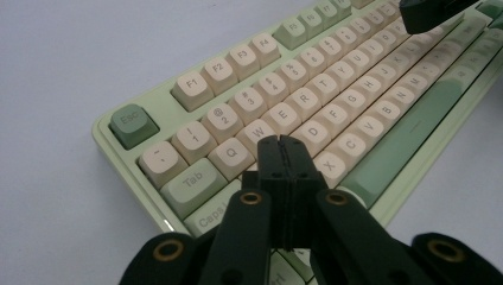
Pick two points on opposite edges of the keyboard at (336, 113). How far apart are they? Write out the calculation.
True size: about 24.0 cm
Opposite edges: (92, 129), (475, 105)
Size in pixels = sqrt((475 - 92)^2 + (129 - 105)^2) = 384 px
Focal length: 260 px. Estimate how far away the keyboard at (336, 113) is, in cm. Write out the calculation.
Depth = focal length * true size / size in pixels = 260 * 24.0 / 384 = 16.2 cm
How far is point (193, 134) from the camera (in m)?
0.130
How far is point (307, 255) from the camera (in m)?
0.101
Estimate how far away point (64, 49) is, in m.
0.206
